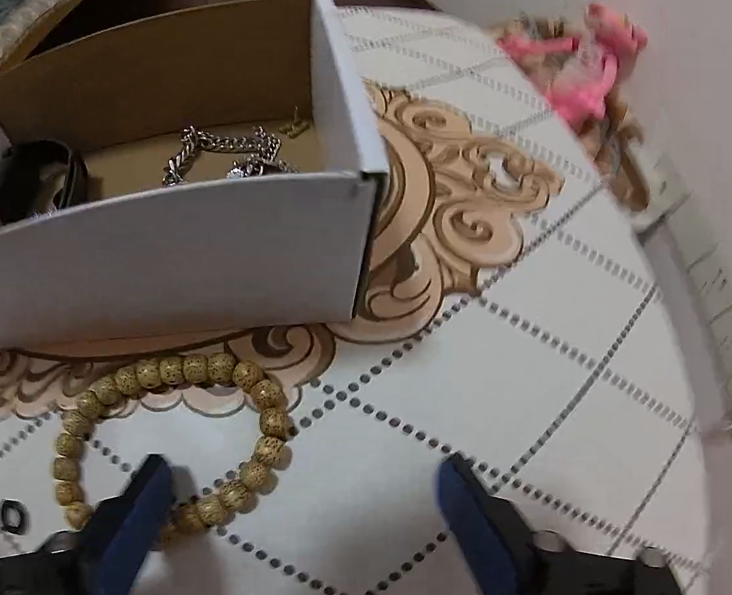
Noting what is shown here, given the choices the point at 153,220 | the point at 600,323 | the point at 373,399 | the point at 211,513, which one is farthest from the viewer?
the point at 600,323

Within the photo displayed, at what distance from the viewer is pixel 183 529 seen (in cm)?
9.8

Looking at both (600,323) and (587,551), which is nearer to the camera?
(587,551)

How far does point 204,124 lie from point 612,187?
2.002 feet

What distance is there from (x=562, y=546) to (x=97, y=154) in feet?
0.808

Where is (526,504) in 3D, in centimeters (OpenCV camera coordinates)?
(5.8, 6.7, 11.6)

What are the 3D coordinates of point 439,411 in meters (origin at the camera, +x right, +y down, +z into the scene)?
(0.025, 0.037, 0.128)

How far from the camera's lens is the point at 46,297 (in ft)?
0.293

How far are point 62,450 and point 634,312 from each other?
0.801 ft

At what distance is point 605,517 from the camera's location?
0.115 meters

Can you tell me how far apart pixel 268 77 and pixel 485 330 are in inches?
5.73

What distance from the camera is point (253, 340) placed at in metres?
0.132

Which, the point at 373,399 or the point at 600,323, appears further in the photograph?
the point at 600,323

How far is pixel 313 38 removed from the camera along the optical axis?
143mm

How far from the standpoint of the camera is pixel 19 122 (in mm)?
133

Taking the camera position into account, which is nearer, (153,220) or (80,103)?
(153,220)

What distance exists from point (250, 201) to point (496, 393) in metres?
0.103

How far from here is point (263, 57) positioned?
15.3 cm

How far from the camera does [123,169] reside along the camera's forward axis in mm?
163

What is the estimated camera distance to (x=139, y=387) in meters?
0.117

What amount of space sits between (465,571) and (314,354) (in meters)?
0.089

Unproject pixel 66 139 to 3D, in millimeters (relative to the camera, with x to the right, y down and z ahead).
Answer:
(-150, -91, 155)

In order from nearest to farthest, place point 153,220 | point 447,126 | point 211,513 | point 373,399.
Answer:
point 153,220 < point 211,513 < point 373,399 < point 447,126
